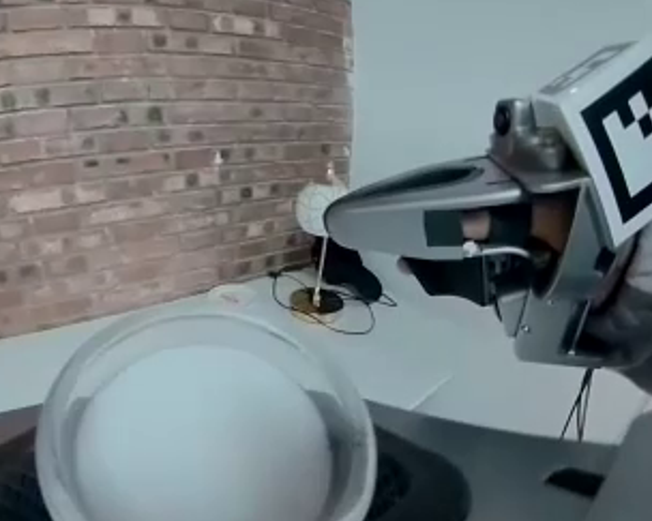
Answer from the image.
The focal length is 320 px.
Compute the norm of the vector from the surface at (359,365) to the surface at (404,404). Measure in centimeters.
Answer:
12.9
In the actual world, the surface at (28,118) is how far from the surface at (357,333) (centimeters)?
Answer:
91.3
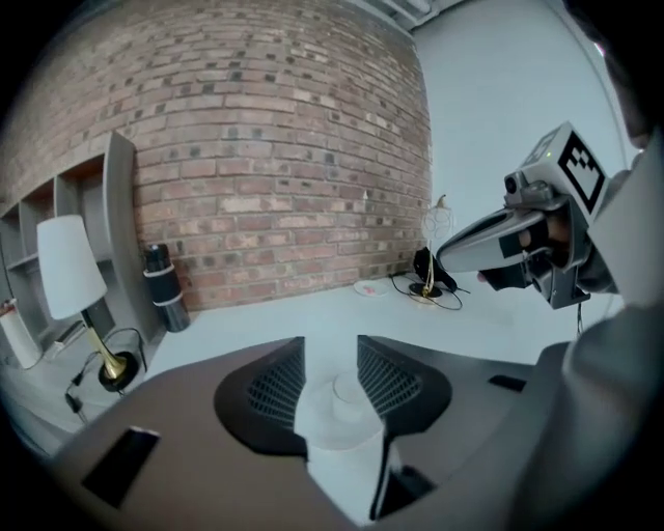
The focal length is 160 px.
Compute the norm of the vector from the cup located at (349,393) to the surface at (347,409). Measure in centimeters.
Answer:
3.1
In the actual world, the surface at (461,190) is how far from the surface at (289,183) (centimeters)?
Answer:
88.5
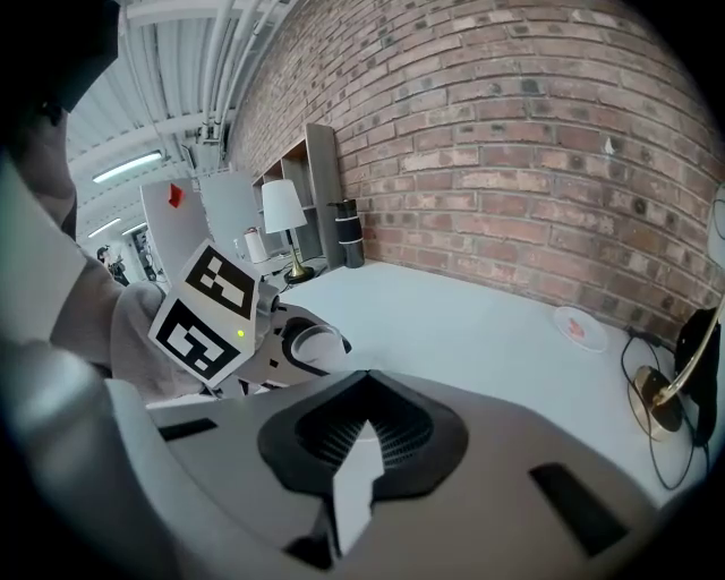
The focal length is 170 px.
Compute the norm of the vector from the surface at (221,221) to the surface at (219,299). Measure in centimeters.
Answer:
171.6
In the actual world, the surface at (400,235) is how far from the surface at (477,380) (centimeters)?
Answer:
48.6
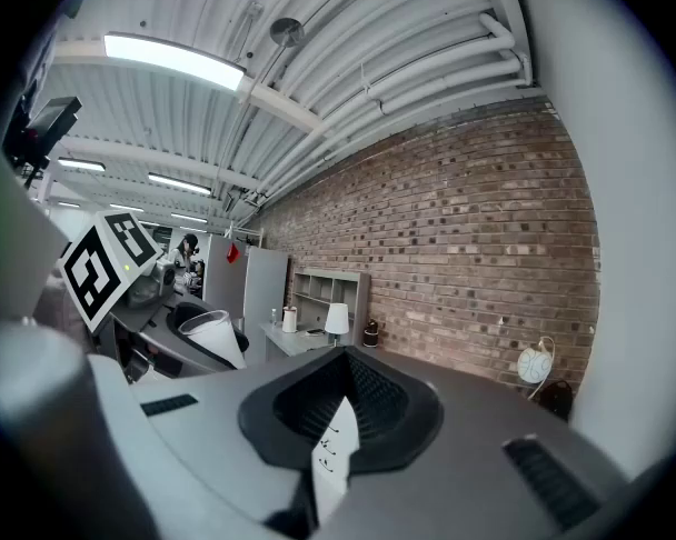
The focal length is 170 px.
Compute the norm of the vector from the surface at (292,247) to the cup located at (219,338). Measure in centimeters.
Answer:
211.1
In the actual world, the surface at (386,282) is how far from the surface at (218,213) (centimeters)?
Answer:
524.6
